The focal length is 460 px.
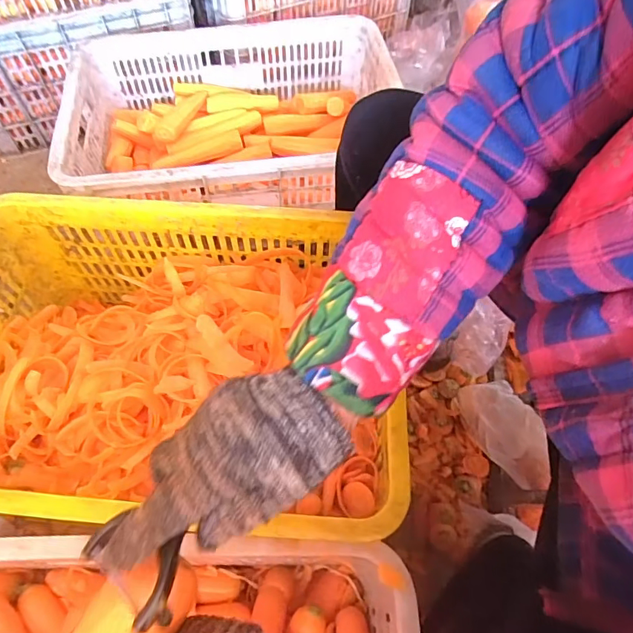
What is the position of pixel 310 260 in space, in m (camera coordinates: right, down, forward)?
(-0.009, -0.077, 0.631)

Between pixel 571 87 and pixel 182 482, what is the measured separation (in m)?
0.268

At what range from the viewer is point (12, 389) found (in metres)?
0.507

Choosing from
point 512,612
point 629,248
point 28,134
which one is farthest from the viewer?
point 28,134

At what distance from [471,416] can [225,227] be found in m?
0.449

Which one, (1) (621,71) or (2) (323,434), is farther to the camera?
(2) (323,434)

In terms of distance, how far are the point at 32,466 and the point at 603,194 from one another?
1.959 feet

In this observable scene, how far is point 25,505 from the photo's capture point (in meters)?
0.393

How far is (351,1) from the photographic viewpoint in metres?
1.091

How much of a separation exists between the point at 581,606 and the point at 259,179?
22.84 inches

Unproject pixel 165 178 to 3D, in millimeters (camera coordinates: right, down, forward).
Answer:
(-210, -192, 622)

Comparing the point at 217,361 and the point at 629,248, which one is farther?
the point at 217,361

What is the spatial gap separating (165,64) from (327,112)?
1.023 feet

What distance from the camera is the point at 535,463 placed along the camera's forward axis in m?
0.685

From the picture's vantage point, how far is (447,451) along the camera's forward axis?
2.324 ft

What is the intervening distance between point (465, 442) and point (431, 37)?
902mm

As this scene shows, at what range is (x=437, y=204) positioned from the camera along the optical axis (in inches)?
10.35

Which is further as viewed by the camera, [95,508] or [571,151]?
[95,508]

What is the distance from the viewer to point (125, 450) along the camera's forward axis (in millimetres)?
491

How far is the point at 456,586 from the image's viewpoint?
0.580m

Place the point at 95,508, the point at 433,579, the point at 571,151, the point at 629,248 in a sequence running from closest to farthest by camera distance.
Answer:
the point at 629,248
the point at 571,151
the point at 95,508
the point at 433,579

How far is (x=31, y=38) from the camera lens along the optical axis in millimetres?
826

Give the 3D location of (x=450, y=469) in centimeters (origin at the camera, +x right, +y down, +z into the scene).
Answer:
(19.8, 22.6, 69.8)
